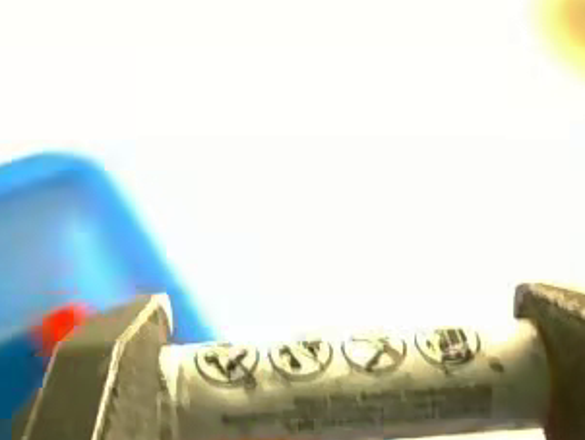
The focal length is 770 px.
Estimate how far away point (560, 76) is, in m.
0.371
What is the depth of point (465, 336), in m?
0.093
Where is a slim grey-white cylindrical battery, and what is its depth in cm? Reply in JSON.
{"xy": [442, 380], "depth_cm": 9.0}
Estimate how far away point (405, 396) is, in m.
0.090
